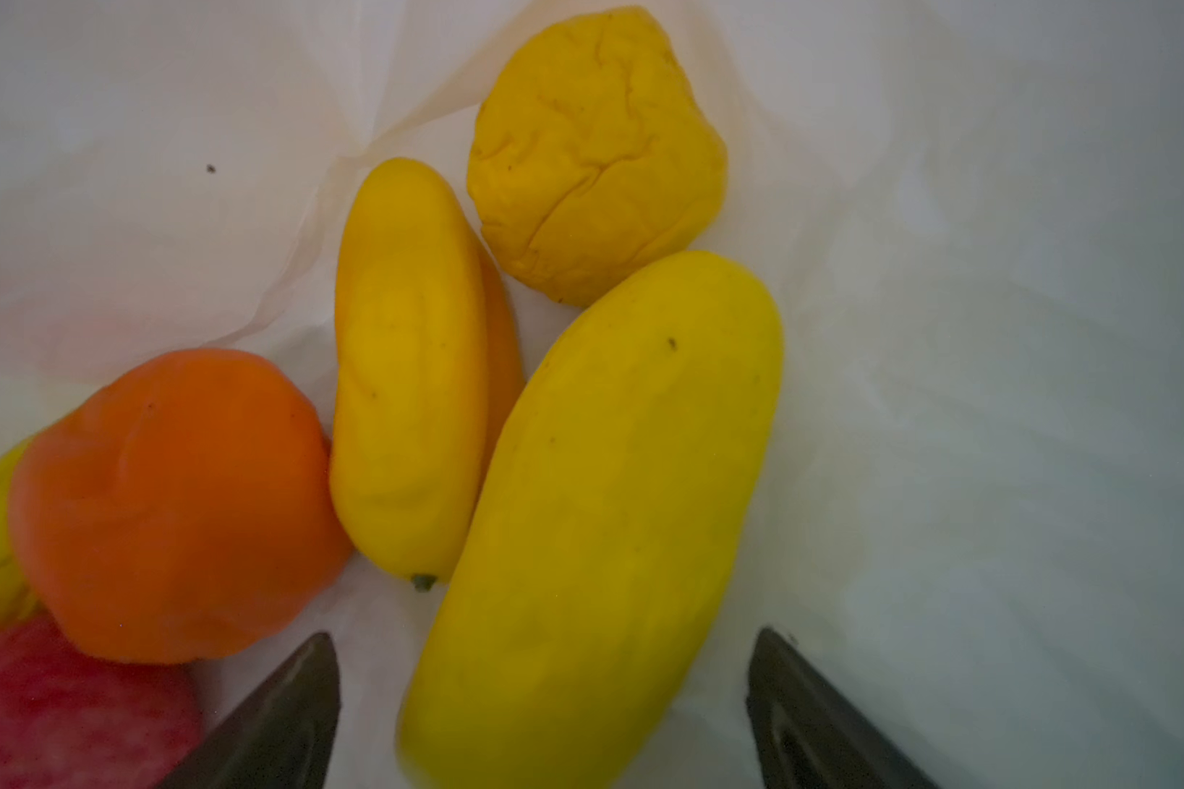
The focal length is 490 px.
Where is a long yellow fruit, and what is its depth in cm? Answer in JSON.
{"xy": [592, 576], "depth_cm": 8.4}
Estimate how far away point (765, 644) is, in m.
0.087
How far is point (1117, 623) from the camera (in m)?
0.099
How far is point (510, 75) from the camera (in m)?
0.116
